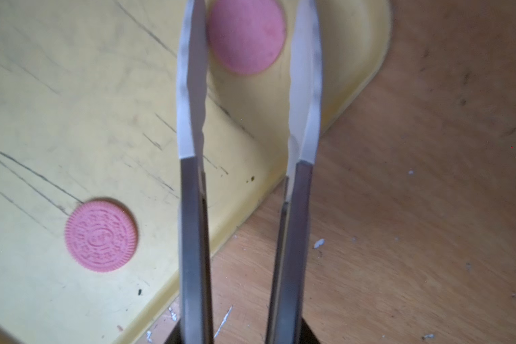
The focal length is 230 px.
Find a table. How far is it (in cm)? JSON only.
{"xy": [433, 206], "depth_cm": 15.0}
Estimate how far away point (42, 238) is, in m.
0.140
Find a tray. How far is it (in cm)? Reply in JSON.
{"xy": [11, 100], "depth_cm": 12.9}
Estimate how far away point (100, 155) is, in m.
0.135
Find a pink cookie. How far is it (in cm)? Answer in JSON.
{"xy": [101, 236], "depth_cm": 14.0}
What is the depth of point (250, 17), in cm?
12.8
